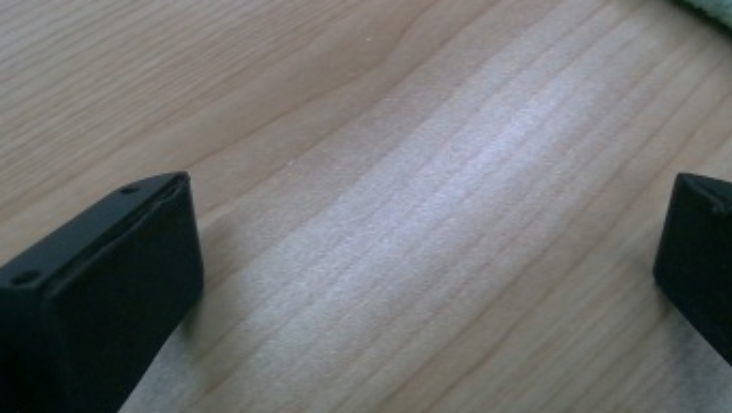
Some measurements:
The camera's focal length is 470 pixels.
Let me know the depth of the surface at (296,298). Report lengths in cm. Just the number.
9.7

What's the camera's distance to the surface at (585,358)? Report lengths in cm. Just the number.
8.9

I need to know: is the surface at (210,311) over 20 cm from the camera? (yes/no)
no

camera to the surface at (249,28) distance pls
Report lengths in cm. Just the number.
12.4

Work out how far the surface at (371,204) is from the camera's viewpoint. Report lengths in cm. Just the number.
10.4

Find the depth of the surface at (373,112). Report lengths in cm. Just the number.
11.2

How far away from the viewer does the surface at (281,54) sit? Report lengths in cm. Just the number.
12.0

distance from the surface at (585,358) to the surface at (281,54)? Report lengths in cm. Just the number.
10.0

